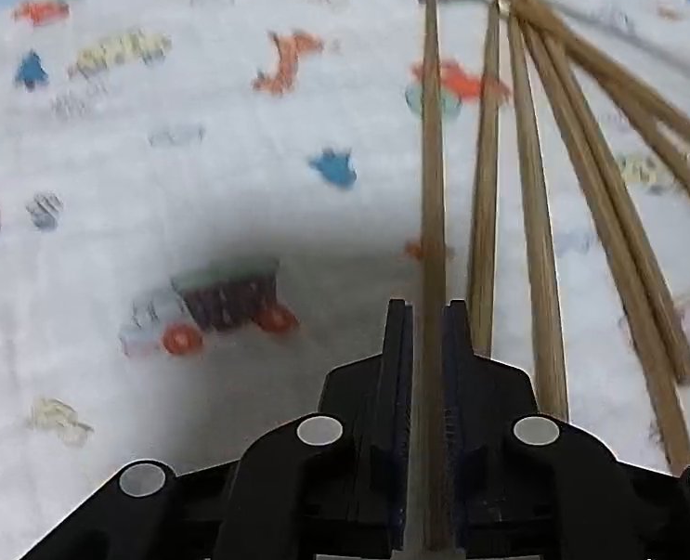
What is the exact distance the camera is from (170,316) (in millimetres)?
171

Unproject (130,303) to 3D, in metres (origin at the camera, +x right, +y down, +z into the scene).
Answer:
(-0.068, 0.009, 0.173)

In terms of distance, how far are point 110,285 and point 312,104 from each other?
10.5cm

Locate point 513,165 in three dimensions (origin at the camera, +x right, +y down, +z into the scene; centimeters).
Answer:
(6.3, -4.2, 20.4)

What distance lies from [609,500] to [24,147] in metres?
0.232

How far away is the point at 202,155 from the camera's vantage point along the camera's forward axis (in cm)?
20.4

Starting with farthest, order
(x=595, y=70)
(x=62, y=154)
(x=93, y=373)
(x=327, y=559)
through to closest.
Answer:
(x=595, y=70), (x=62, y=154), (x=93, y=373), (x=327, y=559)

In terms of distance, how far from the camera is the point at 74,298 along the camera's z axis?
0.567 feet

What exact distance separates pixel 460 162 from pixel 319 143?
5.3 cm

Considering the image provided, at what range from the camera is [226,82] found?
22.5 centimetres

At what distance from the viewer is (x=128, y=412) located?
6.11 inches

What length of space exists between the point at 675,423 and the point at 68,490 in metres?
0.176

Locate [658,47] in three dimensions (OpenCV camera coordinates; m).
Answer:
(0.162, -0.116, 0.246)

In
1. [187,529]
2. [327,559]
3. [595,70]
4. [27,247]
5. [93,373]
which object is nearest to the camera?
[187,529]

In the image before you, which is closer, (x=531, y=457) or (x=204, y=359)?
(x=531, y=457)

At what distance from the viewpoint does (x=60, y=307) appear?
0.560ft

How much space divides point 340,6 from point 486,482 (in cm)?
24.2

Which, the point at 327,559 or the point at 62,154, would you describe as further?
the point at 62,154

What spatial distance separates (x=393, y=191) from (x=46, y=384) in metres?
0.133

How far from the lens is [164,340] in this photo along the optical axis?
0.167 meters

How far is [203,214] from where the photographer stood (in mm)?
191

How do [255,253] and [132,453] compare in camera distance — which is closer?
[132,453]

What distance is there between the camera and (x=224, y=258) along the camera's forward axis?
0.182 meters
